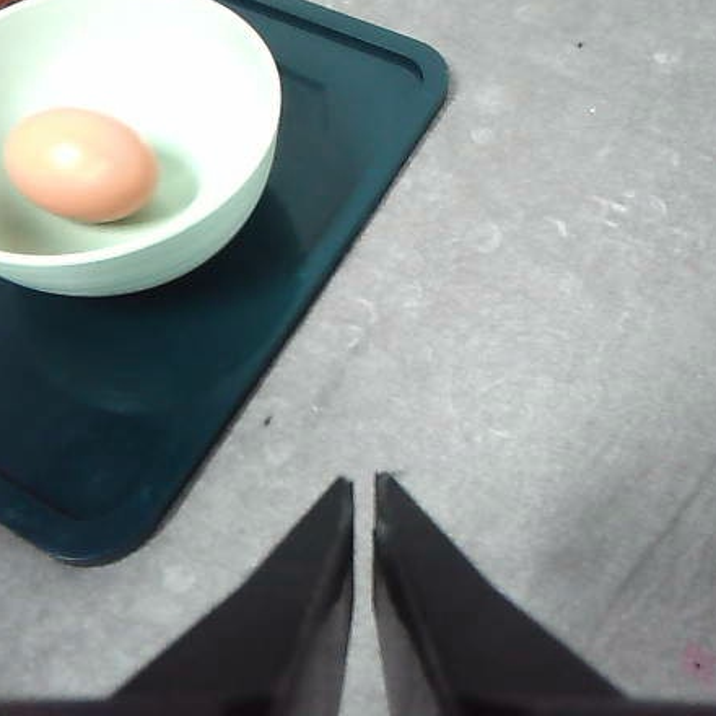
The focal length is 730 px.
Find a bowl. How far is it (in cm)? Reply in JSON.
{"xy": [150, 56], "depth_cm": 29.6}
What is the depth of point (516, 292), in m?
0.290
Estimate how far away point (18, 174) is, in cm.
26.6
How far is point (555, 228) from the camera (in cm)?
30.4
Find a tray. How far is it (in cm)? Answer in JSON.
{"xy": [64, 414], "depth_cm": 26.2}
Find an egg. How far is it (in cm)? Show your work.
Location: (75, 161)
Endpoints: (67, 217), (93, 111)
Apparent size = √((93 − 67)² + (217 − 111)²) = 109 px
True size ≈ 4.1 cm
Depth = focal length × true size / apparent size = 730 × 4.1 / 109 = 27.5 cm
